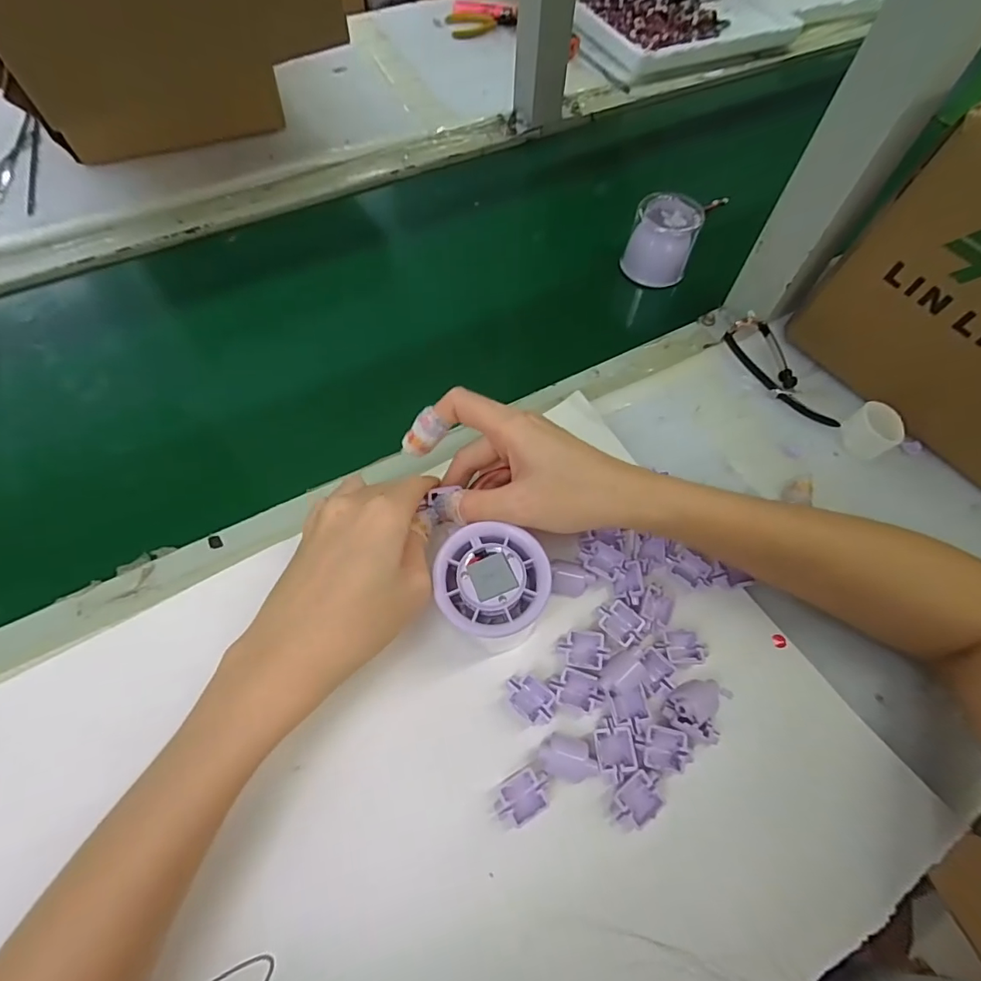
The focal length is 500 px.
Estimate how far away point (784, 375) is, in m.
0.36
